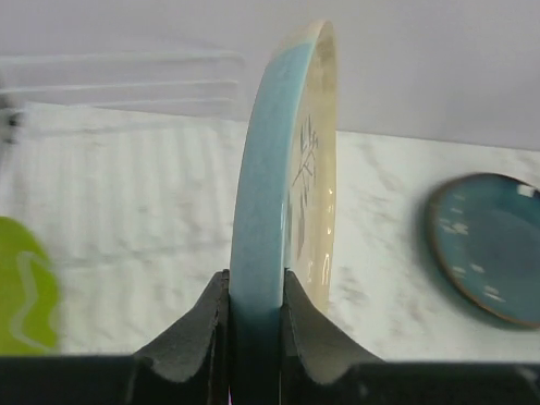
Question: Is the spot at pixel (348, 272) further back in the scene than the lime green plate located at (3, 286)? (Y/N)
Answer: Y.

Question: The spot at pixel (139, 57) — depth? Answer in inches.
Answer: Somewhere near 20.7in.

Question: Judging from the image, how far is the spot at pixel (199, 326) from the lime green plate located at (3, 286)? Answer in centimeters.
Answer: Approximately 34.3cm.

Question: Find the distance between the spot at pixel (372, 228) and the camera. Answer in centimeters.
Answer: 56.2cm or so.

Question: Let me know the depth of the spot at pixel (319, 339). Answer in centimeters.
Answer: Close to 8.5cm.

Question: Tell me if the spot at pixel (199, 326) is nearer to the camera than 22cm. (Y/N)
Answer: Y.

